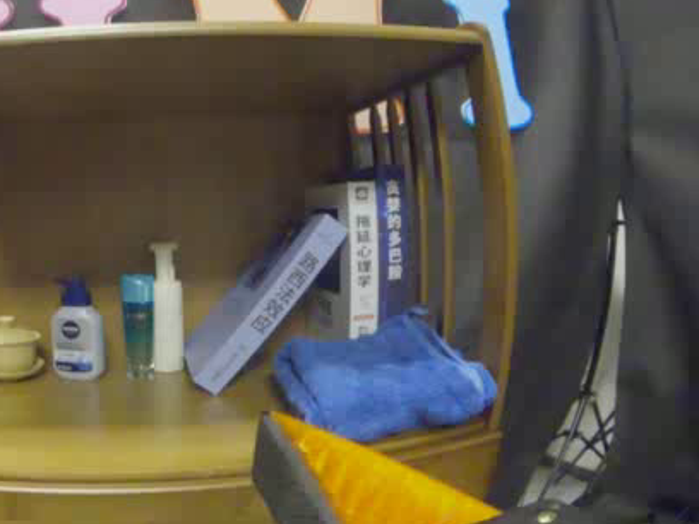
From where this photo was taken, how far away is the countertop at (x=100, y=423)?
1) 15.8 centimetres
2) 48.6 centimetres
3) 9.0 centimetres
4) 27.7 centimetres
2)
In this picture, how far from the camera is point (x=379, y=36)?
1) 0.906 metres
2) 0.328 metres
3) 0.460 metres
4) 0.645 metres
3)
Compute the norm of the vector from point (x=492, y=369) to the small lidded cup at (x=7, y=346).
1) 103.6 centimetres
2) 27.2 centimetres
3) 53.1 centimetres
3)
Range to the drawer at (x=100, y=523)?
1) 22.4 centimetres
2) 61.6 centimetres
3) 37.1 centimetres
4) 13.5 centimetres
3)
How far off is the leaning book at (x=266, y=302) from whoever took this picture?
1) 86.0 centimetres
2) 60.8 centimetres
2)
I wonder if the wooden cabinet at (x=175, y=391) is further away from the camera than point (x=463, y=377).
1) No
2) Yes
2)
